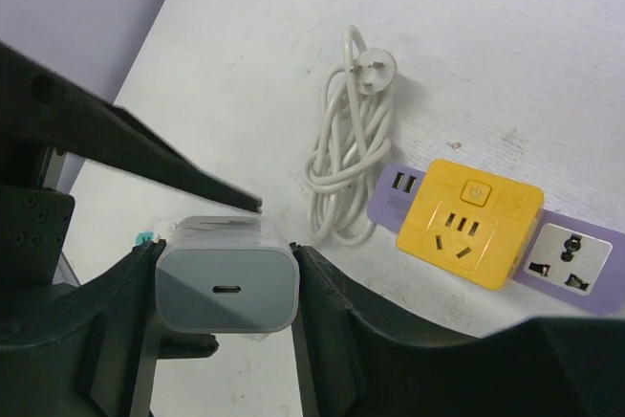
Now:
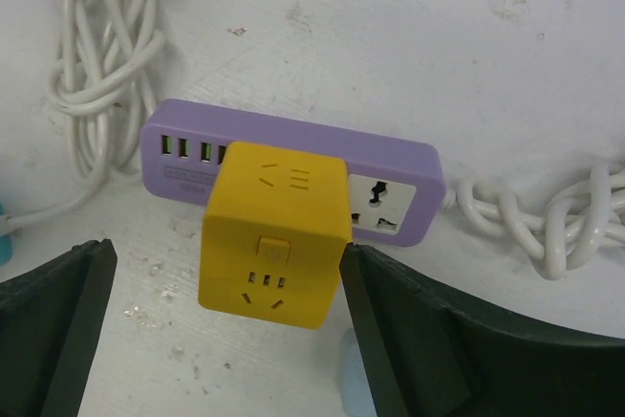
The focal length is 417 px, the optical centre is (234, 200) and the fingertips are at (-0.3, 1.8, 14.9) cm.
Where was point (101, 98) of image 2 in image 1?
[336, 184]
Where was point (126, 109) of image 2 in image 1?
[353, 191]
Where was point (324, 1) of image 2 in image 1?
[542, 129]
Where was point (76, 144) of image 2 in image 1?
[314, 211]
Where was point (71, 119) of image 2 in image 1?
[313, 193]
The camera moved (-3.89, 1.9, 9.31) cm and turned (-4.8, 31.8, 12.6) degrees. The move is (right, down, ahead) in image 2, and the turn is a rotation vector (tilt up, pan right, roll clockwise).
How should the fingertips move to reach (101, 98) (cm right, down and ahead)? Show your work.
In image 1: (336, 184)
Lens distortion: small
Without the rotation = (336, 184) rotated by (4.8, -31.8, -12.6) degrees = (89, 151)
Parallax in y = 151 - 98 = 53 px
Pixels from centre = 151 - 200 = -49 px
Depth = (focal length * move down - pixels from centre * move ahead) / parallax = (417 * 1.9 - (-49) * 9.31) / 53 = (792.3 - (-456.19)) / 53 = 1248.49 / 53 = 23.6 cm
Right of the camera = (x - centre x) * depth / focal length = (101 - 234) * 23.6 / 417 = -7.5 cm
Down from the camera = (y - centre y) * depth / focal length = (98 - 200) * 23.6 / 417 = -5.8 cm
Offset = (right, down, depth) - fingertips = (-7.5, -5.8, 23.6) - (-0.3, 1.8, 14.9) = (-7.2, -7.6, 8.7) cm
Would the fingertips close on that exact spot? no
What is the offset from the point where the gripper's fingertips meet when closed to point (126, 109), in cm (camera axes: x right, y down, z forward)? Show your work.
In image 1: (353, 191)
Lens distortion: small
Without the rotation = (353, 191) rotated by (4.8, -31.8, -12.6) degrees = (108, 155)
Parallax in y = 155 - 109 = 46 px
Pixels from centre = 155 - 200 = -45 px
Depth = (focal length * move down - pixels from centre * move ahead) / parallax = (417 * 1.9 - (-45) * 9.31) / 46 = (792.3 - (-418.95)) / 46 = 1211.25 / 46 = 26.3 cm
Right of the camera = (x - centre x) * depth / focal length = (126 - 234) * 26.3 / 417 = -6.8 cm
Down from the camera = (y - centre y) * depth / focal length = (109 - 200) * 26.3 / 417 = -5.7 cm
Offset = (right, down, depth) - fingertips = (-6.8, -5.7, 26.3) - (-0.3, 1.8, 14.9) = (-6.5, -7.5, 11.4) cm
Would the fingertips close on that exact spot? no
